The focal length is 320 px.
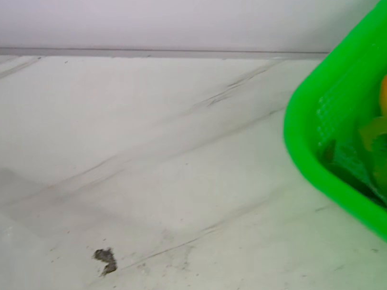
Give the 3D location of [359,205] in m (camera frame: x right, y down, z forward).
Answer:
(0.118, 0.041, 0.241)

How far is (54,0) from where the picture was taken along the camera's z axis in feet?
1.500

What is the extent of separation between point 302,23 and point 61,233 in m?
0.382

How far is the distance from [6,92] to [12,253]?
25.5cm

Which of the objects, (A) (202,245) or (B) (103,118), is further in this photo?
(B) (103,118)

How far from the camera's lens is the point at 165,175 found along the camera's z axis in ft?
1.257

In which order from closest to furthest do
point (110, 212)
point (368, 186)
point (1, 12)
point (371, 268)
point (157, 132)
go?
point (371, 268) < point (368, 186) < point (110, 212) < point (157, 132) < point (1, 12)

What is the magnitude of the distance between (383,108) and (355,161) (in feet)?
0.185

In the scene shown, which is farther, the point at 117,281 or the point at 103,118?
the point at 103,118

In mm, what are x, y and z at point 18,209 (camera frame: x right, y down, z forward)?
(-224, 77, 396)

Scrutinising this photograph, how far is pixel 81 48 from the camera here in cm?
53.1

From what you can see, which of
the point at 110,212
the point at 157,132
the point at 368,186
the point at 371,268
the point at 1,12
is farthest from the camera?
the point at 1,12

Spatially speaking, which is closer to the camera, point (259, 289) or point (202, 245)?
point (259, 289)

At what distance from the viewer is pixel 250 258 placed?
327 millimetres

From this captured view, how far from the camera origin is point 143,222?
14.20 inches

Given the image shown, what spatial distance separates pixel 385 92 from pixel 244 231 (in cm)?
19.4

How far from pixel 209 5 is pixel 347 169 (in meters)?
0.248

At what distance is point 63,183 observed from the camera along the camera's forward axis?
1.320 ft

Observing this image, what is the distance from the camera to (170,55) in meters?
0.475

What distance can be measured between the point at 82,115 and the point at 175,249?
0.224 meters

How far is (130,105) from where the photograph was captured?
1.445 ft

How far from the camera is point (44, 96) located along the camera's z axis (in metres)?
0.479

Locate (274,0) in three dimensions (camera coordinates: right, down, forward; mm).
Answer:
(96, -164, 391)
